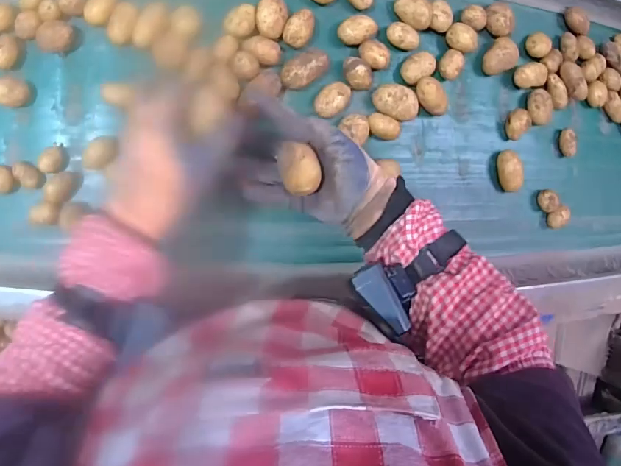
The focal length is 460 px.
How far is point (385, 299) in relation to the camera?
393mm

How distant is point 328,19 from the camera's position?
1.677 ft

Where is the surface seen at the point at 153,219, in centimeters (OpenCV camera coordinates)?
(-13.2, -1.1, 36.8)

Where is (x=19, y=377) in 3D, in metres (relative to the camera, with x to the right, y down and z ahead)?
(-0.217, 0.120, 0.287)

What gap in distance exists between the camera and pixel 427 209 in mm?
428

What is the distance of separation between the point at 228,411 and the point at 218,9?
1.454ft

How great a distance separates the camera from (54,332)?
12.32 inches

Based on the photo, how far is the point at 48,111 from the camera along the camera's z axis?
48.7 centimetres

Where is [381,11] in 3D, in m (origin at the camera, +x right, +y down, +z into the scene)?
(0.101, -0.265, 0.511)

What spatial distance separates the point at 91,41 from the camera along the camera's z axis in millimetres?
486

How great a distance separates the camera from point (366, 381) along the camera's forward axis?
0.26 meters

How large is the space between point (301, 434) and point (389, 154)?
403mm

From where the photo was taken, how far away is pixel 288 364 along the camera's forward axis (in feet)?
0.88

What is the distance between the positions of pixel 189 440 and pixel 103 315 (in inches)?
6.48

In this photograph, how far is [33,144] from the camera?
489mm
